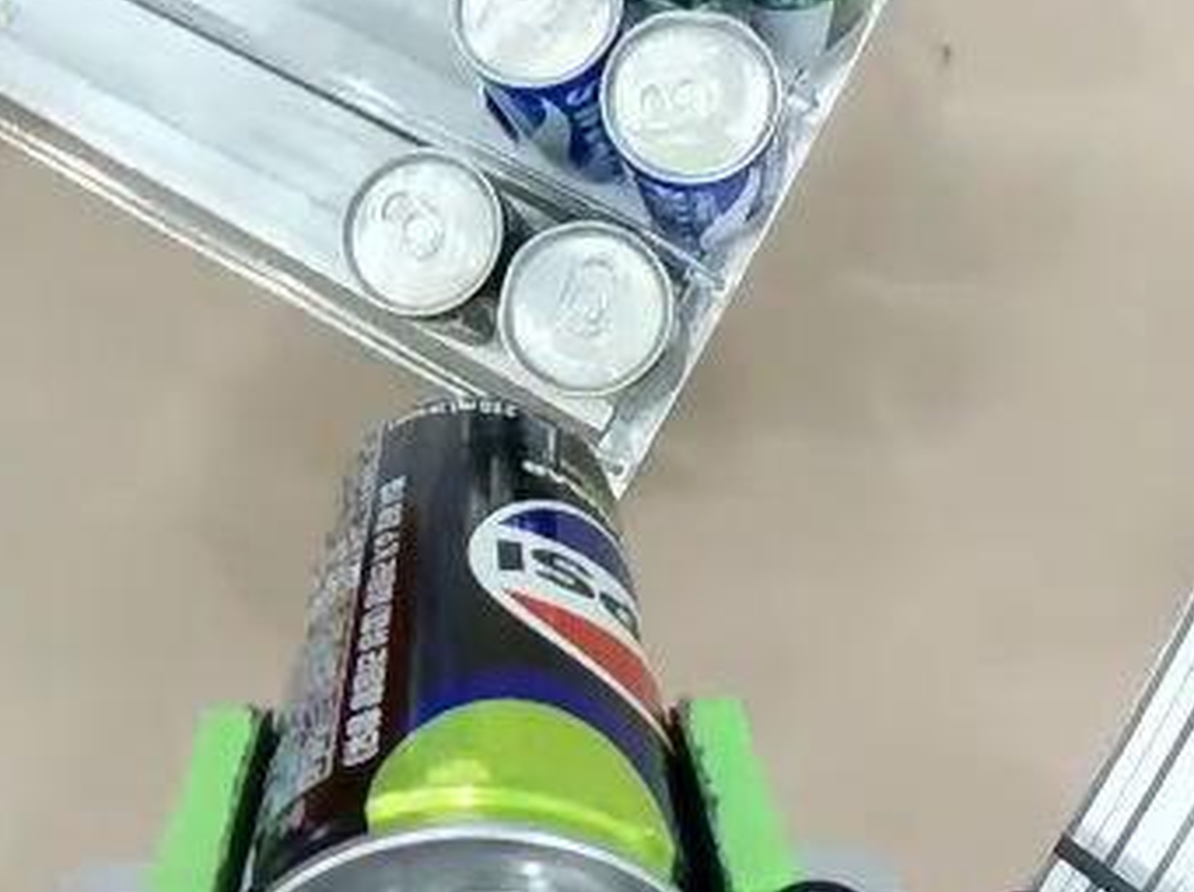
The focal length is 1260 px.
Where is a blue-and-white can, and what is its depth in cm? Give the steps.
Location: (695, 85)
Endpoints: (607, 132), (775, 132)
Size in pixels = 775 - 607 = 168 px
Actual size ≈ 4.8 cm
Distance from the camera = focal length · actual size / size in pixels = 1260 · 4.8 / 168 = 36.0 cm
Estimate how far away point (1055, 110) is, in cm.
46.2
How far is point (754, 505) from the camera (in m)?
0.478
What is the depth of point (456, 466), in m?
0.172
